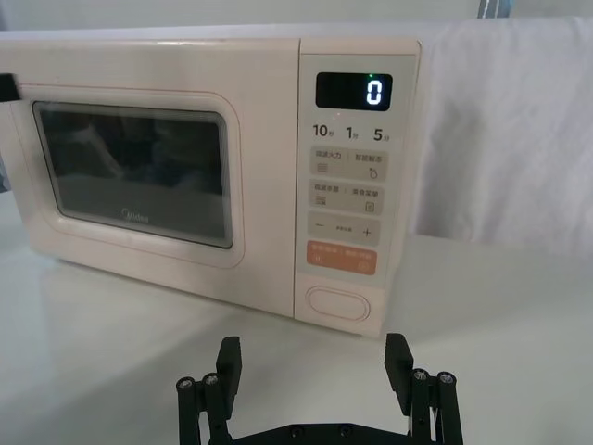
Does the surface at (x=53, y=403) or the surface at (x=510, y=220) sit farther from the camera?
Answer:
the surface at (x=510, y=220)
Of the surface at (x=220, y=276) and the surface at (x=423, y=209), which has the smaller depth?
Answer:
the surface at (x=220, y=276)
Who's farther from the camera here, the surface at (x=455, y=181) or the surface at (x=272, y=199)?
Answer:
the surface at (x=455, y=181)
The surface at (x=281, y=186) — depth?
Answer:
approximately 302 millimetres
Measure the straight-line distance from the surface at (x=281, y=186) to the surface at (x=272, y=199).
Answer:
approximately 15 millimetres
Estimate the distance that separates the surface at (x=423, y=209) and the surface at (x=220, y=276).
Answer:
approximately 410 millimetres
Any idea how far the surface at (x=510, y=220) is from the surface at (x=455, y=181)?
Answer:
approximately 108 millimetres
